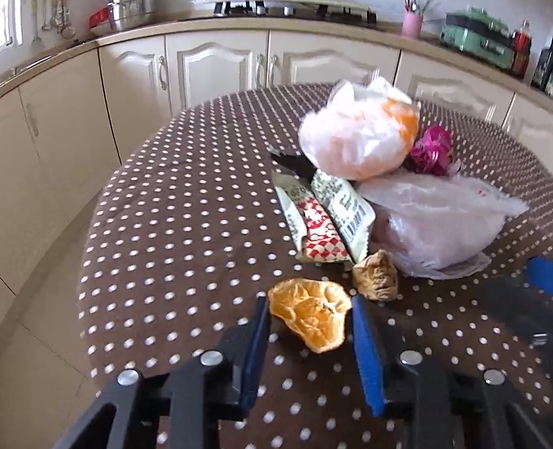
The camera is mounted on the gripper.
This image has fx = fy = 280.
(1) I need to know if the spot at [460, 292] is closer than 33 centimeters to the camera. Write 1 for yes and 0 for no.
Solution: 1
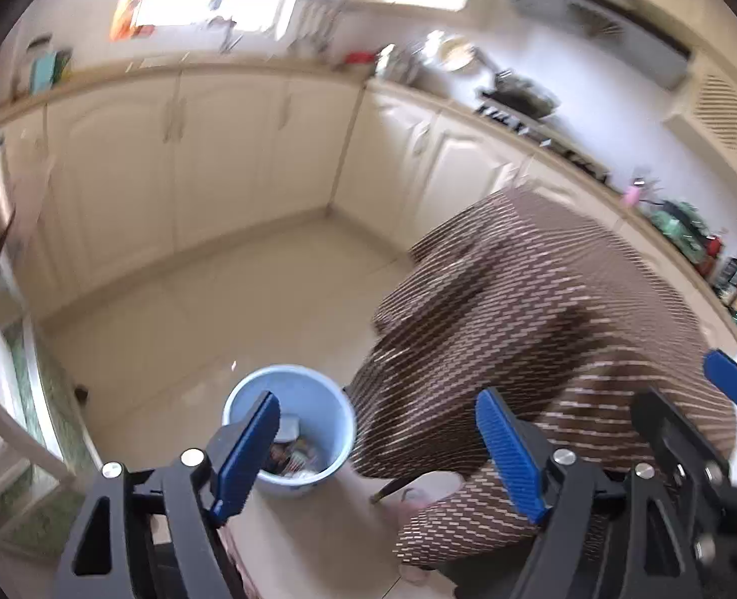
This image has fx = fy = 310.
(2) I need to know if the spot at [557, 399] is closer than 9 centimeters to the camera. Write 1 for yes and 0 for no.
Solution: 0
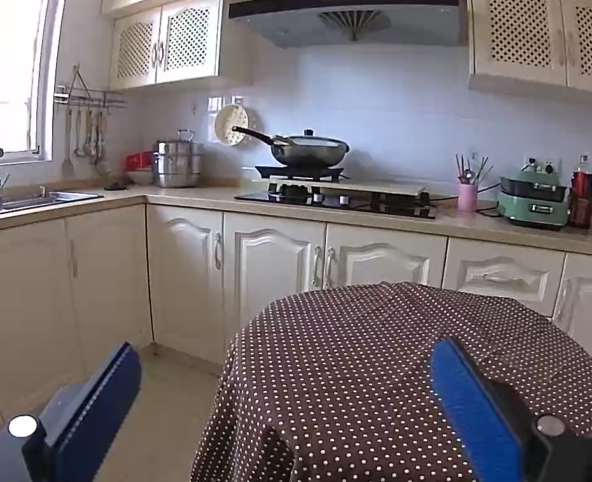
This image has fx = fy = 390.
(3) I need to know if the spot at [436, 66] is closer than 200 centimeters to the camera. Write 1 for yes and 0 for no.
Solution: 1
